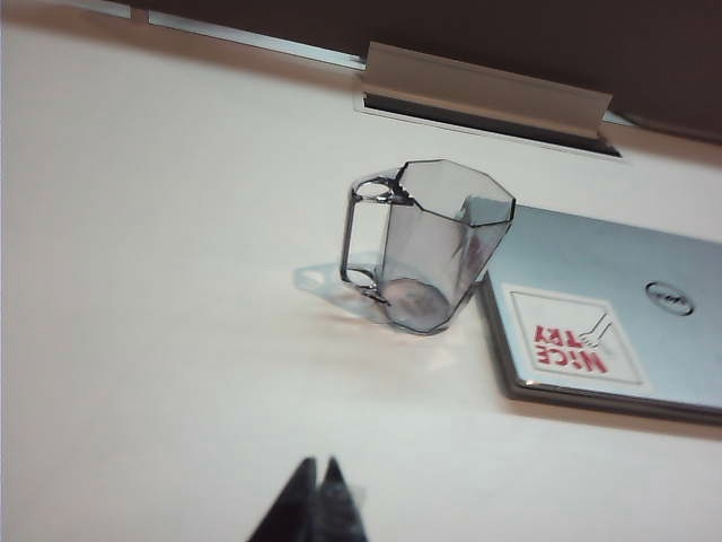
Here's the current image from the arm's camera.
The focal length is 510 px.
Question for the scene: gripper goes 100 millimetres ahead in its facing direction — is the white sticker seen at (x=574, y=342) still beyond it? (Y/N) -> Y.
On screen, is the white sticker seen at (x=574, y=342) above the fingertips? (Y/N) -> Y.
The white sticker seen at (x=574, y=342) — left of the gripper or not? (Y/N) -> N.
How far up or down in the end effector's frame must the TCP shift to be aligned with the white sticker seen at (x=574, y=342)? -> Down by 141 millimetres.
